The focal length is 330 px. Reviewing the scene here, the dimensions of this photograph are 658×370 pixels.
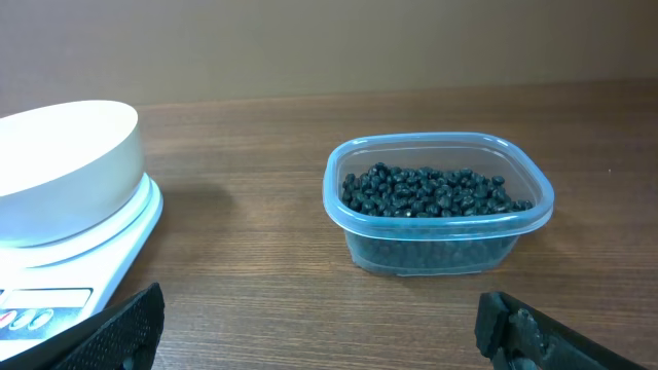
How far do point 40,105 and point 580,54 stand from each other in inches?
37.14

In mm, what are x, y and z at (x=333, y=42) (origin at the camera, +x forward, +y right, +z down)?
(531, 13, -226)

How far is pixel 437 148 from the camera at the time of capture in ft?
0.982

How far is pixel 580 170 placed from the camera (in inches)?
14.31

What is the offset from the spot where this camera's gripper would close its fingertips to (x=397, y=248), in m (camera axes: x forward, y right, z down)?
(0.141, 0.051, 0.010)

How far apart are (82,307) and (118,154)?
117mm

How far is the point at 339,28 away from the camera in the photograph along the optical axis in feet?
1.701

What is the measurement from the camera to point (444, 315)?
0.786 feet

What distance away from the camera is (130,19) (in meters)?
0.520

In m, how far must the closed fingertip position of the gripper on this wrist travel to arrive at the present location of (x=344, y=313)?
0.164

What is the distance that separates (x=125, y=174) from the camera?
28.3 cm

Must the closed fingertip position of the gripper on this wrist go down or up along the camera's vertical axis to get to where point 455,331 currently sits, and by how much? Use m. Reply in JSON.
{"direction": "down", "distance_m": 0.067}

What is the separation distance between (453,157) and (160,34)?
0.497 m

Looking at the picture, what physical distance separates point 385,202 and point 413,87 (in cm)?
37.2

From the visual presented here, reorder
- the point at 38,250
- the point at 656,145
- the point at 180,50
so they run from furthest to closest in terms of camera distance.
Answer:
the point at 180,50
the point at 656,145
the point at 38,250

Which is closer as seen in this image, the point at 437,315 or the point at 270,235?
the point at 437,315

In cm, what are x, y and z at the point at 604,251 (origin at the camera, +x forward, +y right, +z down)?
(27.5, 23.2, 5.6)

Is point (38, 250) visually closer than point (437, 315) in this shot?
No

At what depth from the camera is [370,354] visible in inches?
8.70

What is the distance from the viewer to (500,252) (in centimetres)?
24.3

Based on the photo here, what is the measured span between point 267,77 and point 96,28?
0.923ft

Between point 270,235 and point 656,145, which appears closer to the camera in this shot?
point 270,235

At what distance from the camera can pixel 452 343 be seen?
0.732ft

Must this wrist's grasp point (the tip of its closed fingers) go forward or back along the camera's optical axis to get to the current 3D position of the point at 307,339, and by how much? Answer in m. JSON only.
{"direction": "forward", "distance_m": 0.137}

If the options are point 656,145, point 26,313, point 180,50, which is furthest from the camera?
point 180,50

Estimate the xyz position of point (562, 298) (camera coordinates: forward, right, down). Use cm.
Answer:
(24.4, 17.5, 8.4)

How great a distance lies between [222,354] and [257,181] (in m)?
0.200
